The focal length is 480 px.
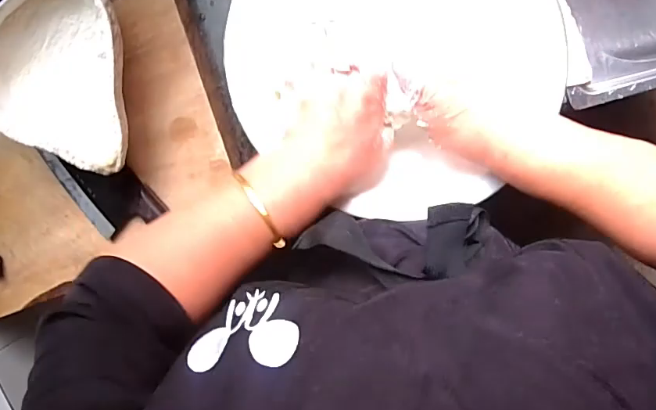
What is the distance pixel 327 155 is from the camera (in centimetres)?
36.0

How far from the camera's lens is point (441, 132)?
1.240 feet

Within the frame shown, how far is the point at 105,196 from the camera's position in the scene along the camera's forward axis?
0.47 m

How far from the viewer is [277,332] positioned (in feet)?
0.74

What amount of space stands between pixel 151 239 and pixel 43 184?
0.915 feet

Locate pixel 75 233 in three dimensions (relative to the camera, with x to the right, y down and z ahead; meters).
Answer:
(-0.289, 0.031, 0.498)

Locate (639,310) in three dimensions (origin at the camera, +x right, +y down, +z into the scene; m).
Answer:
(0.151, 0.051, 0.194)

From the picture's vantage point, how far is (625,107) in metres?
1.31

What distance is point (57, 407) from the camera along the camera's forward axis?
0.685 ft

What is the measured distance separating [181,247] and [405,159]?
0.25m

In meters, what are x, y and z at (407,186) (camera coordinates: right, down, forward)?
(0.072, -0.017, 0.437)

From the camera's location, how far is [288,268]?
16.92 inches

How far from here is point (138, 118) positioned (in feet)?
1.51

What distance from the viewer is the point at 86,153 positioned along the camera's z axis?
0.41 meters

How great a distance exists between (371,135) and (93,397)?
0.27 m
